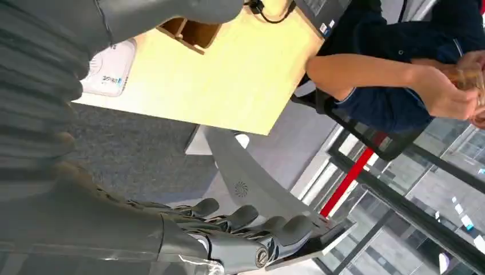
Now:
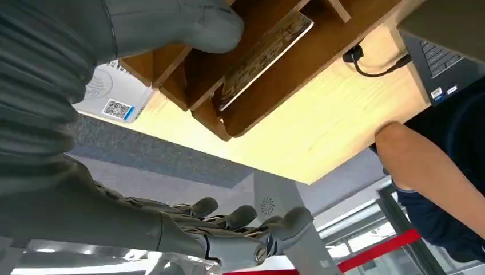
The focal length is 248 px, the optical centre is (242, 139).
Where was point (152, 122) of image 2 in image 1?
[132, 97]
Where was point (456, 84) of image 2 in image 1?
[332, 19]
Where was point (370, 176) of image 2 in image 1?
[316, 140]
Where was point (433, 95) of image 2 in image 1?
[322, 31]
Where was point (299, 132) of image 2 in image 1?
[243, 83]
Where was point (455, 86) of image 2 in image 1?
[332, 21]
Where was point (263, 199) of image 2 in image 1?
[236, 185]
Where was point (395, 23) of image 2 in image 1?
out of view
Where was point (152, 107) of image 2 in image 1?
[130, 83]
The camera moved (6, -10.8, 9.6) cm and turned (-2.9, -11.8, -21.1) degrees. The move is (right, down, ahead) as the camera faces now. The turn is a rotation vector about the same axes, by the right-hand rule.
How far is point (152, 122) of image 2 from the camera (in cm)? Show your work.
Match in image 1: (132, 97)
Lens distortion: small
With the camera's turn undone = (132, 97) rotated by (2.9, 11.8, 21.1) degrees = (210, 61)
Shift in y = 61 − 122 = -61 px
Pixels from centre = 61 − 139 = -78 px
Depth = (focal length × move down − pixels from centre × move ahead) ÷ shift = (248 × (-10.8) − (-78) × 9.6) ÷ (-61) = (-2678.4 − (-748.8)) ÷ (-61) = -1929.6 ÷ (-61) = 31.6 cm
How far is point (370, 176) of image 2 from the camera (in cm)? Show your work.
Match in image 1: (316, 140)
Lens distortion: small
With the camera's turn undone = (316, 140) rotated by (2.9, 11.8, 21.1) degrees = (371, 166)
Shift in y = 166 − 176 = -10 px
Pixels from centre = 166 − 139 = 27 px
Depth = (focal length × move down − pixels from centre × move ahead) ÷ shift = (248 × (-10.8) − 27 × 9.6) ÷ (-10) = (-2678.4 − 259.2) ÷ (-10) = -2937.6 ÷ (-10) = 293.8 cm
